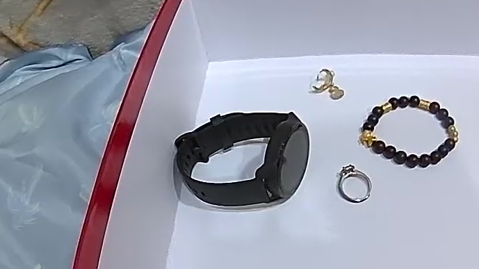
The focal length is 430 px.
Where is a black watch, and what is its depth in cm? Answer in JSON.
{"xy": [277, 179], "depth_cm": 23.7}
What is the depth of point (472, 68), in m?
0.30
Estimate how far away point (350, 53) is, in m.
0.33
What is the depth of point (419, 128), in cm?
27.5
